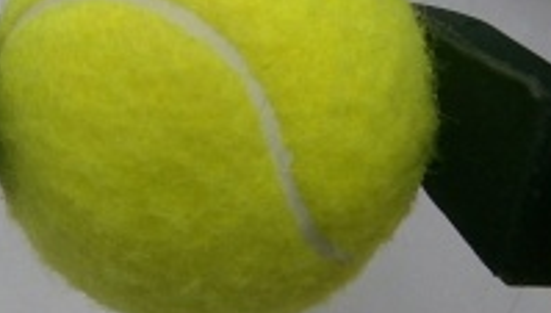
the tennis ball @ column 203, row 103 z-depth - 8 cm
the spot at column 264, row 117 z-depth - 8 cm
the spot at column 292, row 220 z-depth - 8 cm
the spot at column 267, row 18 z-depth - 8 cm
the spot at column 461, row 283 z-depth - 24 cm
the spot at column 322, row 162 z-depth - 8 cm
